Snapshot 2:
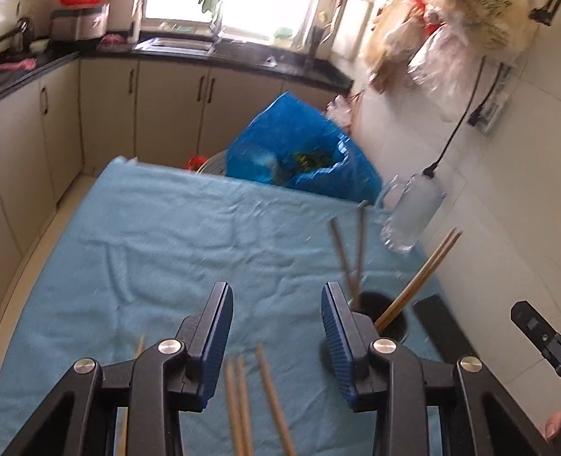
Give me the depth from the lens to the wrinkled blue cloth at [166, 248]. around 0.43 meters
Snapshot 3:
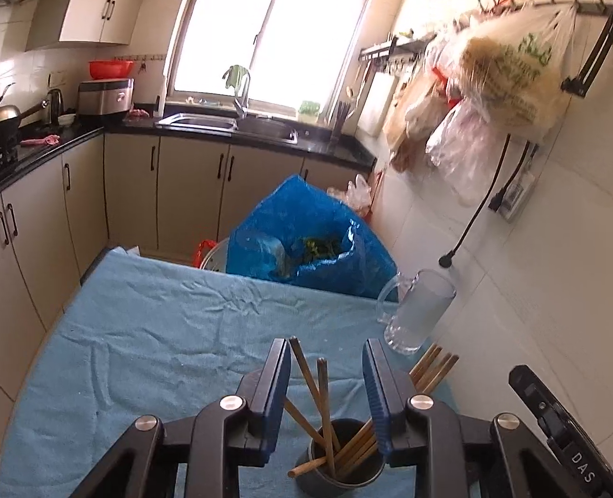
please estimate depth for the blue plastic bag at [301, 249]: around 0.86 meters
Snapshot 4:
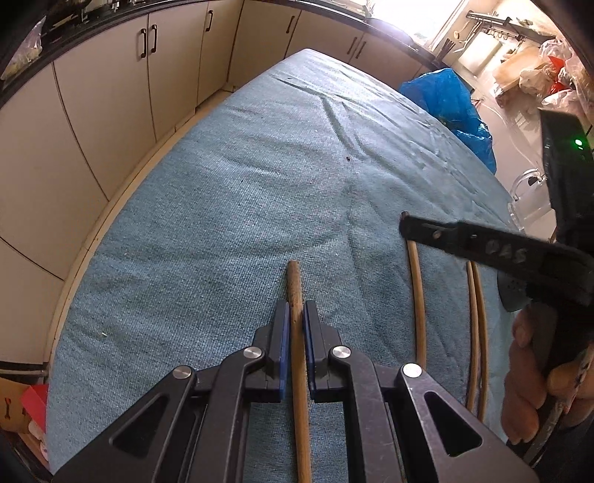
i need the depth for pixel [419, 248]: around 0.19 meters
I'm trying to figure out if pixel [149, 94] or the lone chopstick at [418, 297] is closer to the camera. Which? the lone chopstick at [418, 297]
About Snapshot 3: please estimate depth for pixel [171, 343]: around 0.40 meters
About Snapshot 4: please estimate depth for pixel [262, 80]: around 0.22 meters
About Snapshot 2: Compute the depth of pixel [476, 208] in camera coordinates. around 0.58 meters
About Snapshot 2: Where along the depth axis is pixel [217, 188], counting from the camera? around 0.57 meters
